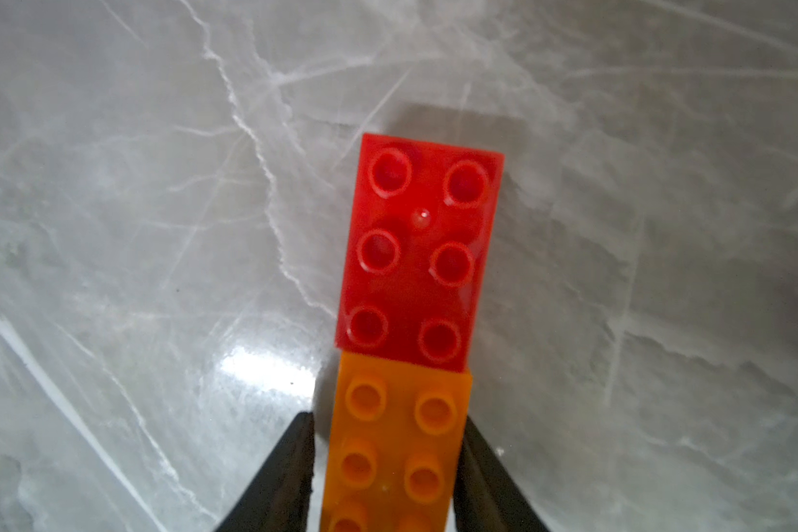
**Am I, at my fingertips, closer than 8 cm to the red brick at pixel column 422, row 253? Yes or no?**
Yes

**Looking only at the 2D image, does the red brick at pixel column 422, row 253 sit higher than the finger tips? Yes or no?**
Yes

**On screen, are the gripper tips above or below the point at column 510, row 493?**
Above

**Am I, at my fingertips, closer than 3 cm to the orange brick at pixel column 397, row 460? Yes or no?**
Yes

